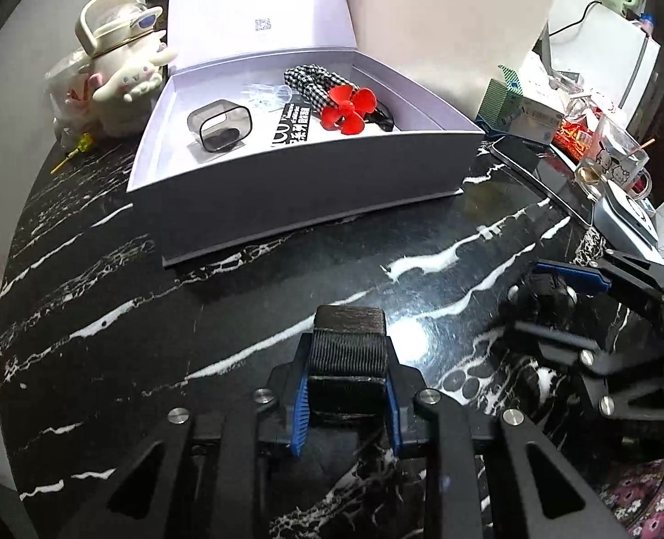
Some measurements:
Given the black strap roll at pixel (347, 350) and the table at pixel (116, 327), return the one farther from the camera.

The table.

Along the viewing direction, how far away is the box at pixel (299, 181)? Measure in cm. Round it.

Approximately 14 cm.

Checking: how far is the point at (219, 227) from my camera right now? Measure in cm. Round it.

Approximately 15 cm.

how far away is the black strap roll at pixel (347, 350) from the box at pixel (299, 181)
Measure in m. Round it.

Approximately 0.09 m.

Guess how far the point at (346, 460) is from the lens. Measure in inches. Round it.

Approximately 4 in.

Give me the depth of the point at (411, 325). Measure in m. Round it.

Approximately 0.14 m.

